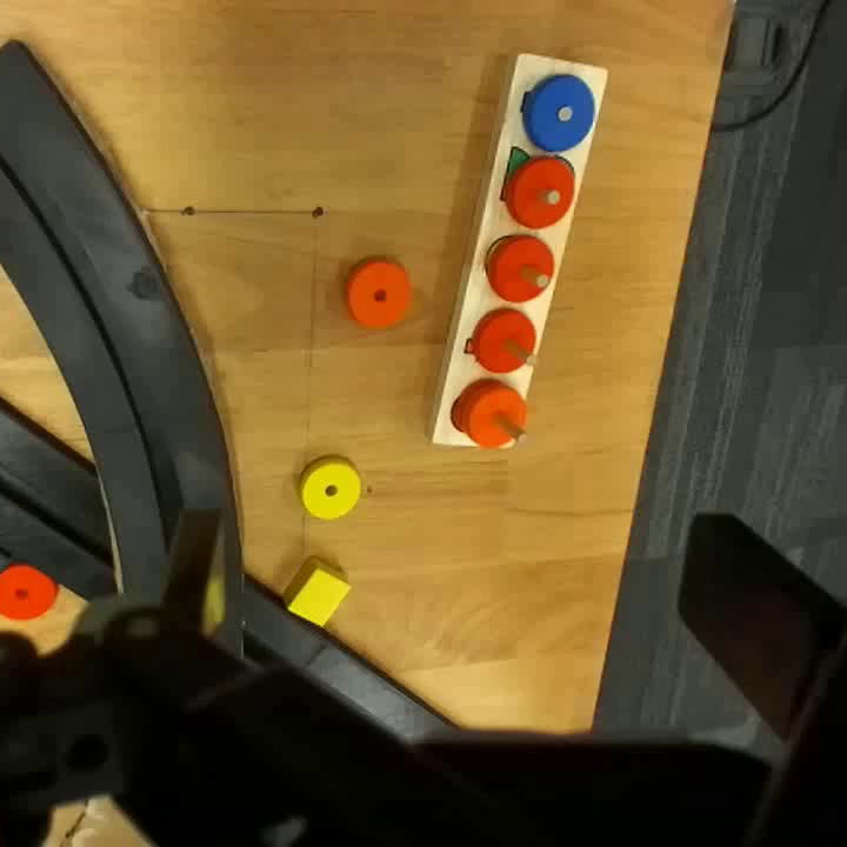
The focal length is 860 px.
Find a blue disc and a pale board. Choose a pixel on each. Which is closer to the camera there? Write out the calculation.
Blue disc: pixel (560, 101), depth: about 43.9 cm
Pale board: pixel (461, 372), depth: about 50.1 cm
Comparison: 43.9 < 50.1
Answer: blue disc
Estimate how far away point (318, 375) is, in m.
0.493
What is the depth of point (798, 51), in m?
1.297
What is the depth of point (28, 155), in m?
0.385
